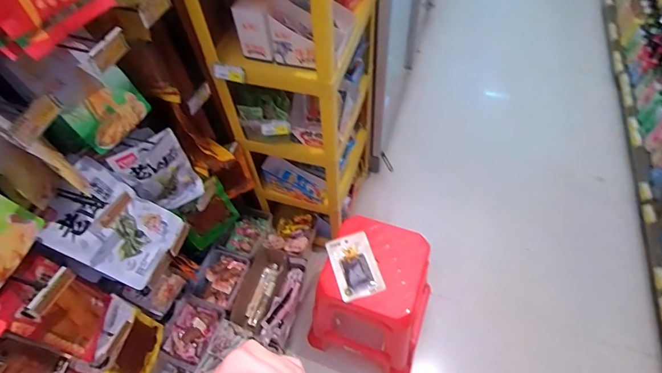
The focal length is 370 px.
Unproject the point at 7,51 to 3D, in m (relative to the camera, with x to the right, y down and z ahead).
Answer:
(-0.506, -0.211, 0.585)

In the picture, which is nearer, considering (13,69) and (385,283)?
(13,69)

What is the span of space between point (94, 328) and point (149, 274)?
6.25 inches

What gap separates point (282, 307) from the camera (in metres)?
1.394

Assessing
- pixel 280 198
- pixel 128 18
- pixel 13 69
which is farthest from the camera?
pixel 280 198

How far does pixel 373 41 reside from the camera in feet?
4.303

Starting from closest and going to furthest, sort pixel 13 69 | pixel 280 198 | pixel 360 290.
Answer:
pixel 13 69 < pixel 360 290 < pixel 280 198

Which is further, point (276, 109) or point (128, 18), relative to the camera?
point (276, 109)

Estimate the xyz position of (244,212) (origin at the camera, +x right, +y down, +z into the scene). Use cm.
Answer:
(-35.4, 10.6, 153.1)

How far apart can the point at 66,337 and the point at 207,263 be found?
62.6 cm

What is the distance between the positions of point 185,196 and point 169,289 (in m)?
0.281

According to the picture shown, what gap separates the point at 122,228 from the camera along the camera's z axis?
35.33 inches

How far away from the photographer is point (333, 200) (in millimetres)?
1398

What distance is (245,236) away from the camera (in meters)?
1.487

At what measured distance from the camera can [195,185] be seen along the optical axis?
1.096 meters

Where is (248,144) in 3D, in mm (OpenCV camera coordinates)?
(-272, -139, 1227)

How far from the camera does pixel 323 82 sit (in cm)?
90.0

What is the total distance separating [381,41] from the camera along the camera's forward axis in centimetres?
135.0

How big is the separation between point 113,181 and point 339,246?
64.4 cm

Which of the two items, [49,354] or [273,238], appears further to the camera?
[273,238]

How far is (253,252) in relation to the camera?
1.444 m

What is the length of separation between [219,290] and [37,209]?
0.703 meters

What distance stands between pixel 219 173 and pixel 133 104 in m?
0.425
